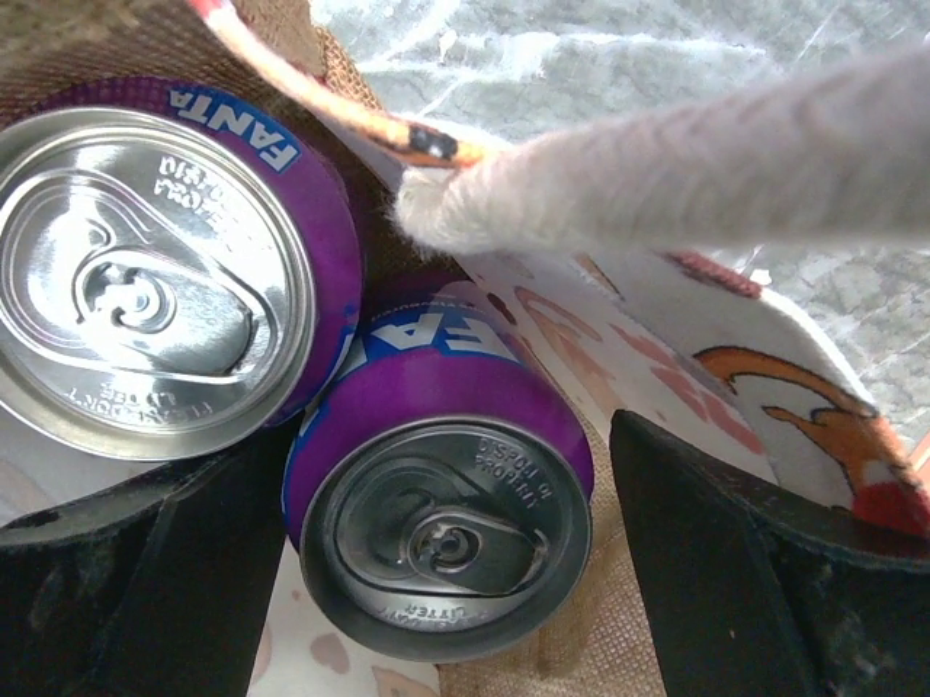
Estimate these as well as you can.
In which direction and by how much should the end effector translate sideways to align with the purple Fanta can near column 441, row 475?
0.5 centimetres to the left.
